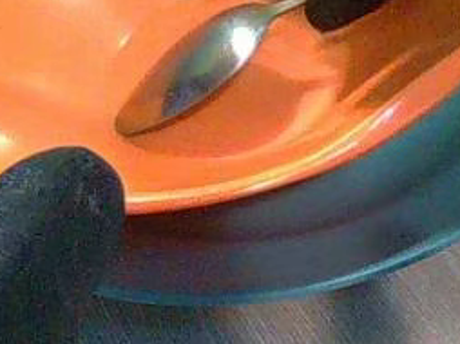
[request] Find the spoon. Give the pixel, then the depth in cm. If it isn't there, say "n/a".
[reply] 214,55, 25 centimeters
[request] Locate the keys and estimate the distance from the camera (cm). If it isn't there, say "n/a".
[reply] n/a
